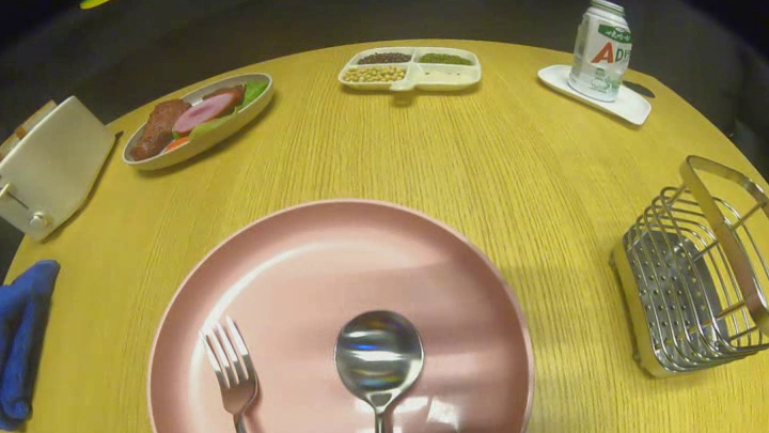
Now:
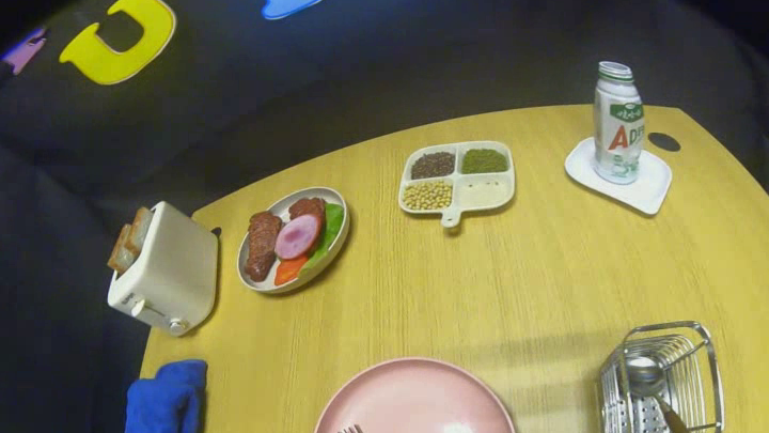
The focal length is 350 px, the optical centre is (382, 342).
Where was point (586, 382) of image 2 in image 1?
[599, 265]
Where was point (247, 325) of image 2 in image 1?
[115, 211]
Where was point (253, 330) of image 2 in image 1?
[121, 216]
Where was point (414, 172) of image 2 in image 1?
[362, 62]
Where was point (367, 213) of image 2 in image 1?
[296, 91]
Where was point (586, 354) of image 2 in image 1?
[591, 231]
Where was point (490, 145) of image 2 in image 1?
[454, 52]
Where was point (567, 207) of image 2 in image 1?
[541, 102]
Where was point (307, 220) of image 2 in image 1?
[221, 97]
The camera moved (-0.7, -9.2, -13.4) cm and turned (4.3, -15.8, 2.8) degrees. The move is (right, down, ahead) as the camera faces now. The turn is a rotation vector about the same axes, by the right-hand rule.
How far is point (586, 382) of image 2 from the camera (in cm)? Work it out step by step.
Match in image 1: (599, 265)
Lens distortion: too large to triangulate
Depth by eye ≈ 27.9 cm
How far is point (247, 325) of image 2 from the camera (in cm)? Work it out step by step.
Match in image 1: (115, 211)
Lens distortion: too large to triangulate
Depth by eye ≈ 46.4 cm
